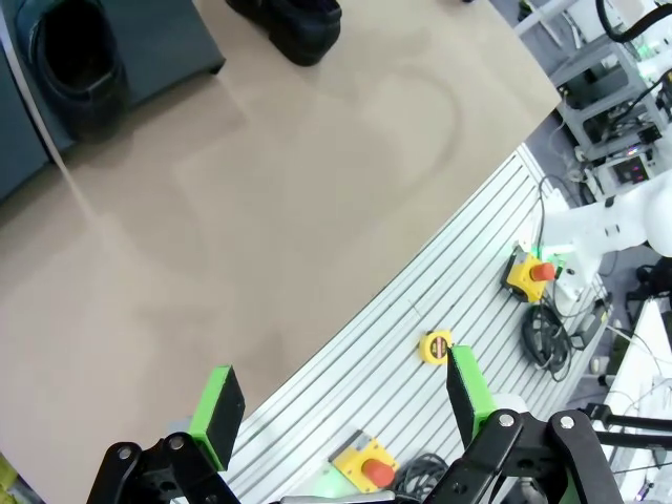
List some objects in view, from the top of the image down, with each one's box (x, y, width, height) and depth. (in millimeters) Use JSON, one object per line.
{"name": "black shoe", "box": [227, 0, 114, 66], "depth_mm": 425}
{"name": "black shoe", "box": [15, 0, 114, 141], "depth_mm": 262}
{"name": "black coiled cable", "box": [521, 299, 53, 83], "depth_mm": 743}
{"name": "yellow tape measure", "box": [418, 330, 35, 35], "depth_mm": 645}
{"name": "black coiled cable", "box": [392, 454, 56, 48], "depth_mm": 598}

